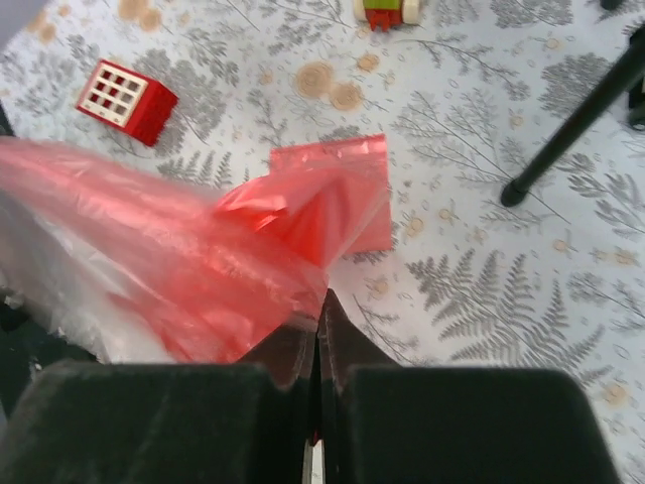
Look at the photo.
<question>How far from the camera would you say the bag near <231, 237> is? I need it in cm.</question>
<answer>about 12.2 cm</answer>
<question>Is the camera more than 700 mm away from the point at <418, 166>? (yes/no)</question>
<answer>no</answer>
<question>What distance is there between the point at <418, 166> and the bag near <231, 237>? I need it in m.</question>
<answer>about 0.254 m</answer>
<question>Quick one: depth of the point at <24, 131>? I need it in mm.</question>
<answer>about 504 mm</answer>
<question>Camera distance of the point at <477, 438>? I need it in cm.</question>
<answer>about 3.0 cm</answer>
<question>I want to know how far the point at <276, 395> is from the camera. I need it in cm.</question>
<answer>about 4.2 cm</answer>
